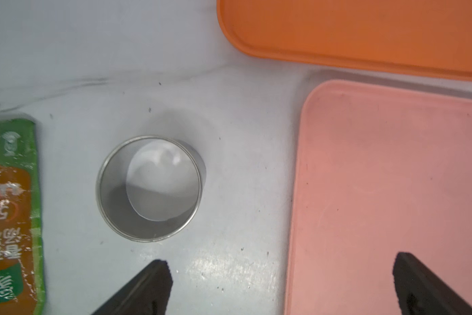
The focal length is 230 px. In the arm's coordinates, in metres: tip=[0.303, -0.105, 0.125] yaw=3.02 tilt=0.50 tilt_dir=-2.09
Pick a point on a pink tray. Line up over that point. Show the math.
Pink tray: pixel (407, 160)
Going straight down, the gripper lands at: (239, 196)
Error right in the image ~ 0.168 m
Error up in the image ~ 0.026 m
Image right, in the arm's axes = (cos(yaw), sin(yaw)) = (cos(3.02), sin(3.02)) = (-0.993, 0.121)
Image up, in the arm's axes = (-sin(yaw), cos(yaw)) = (-0.121, -0.993)
Move = error right * image right + error up * image up = 0.168 * (-0.993, 0.121) + 0.026 * (-0.121, -0.993) = (-0.170, -0.005) m
New position = tip + move = (0.303, -0.105) + (-0.170, -0.005) = (0.133, -0.110) m
Distance to move = sqrt((-0.170)**2 + (-0.005)**2) = 0.170 m
Lined up before moving (within 0.02 m)? 0.170 >= 0.02, so no
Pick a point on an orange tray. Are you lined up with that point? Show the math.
Orange tray: pixel (429, 24)
Going straight down, the gripper lands at: (239, 196)
Error right in the image ~ 0.191 m
Error up in the image ~ 0.154 m
Image right, in the arm's axes = (cos(yaw), sin(yaw)) = (cos(3.02), sin(3.02)) = (-0.993, 0.121)
Image up, in the arm's axes = (-sin(yaw), cos(yaw)) = (-0.121, -0.993)
Move = error right * image right + error up * image up = 0.191 * (-0.993, 0.121) + 0.154 * (-0.121, -0.993) = (-0.208, -0.130) m
New position = tip + move = (0.303, -0.105) + (-0.208, -0.130) = (0.095, -0.235) m
Distance to move = sqrt((-0.208)**2 + (-0.130)**2) = 0.245 m
Lined up (within 0.02 m)? 0.245 >= 0.02, so no
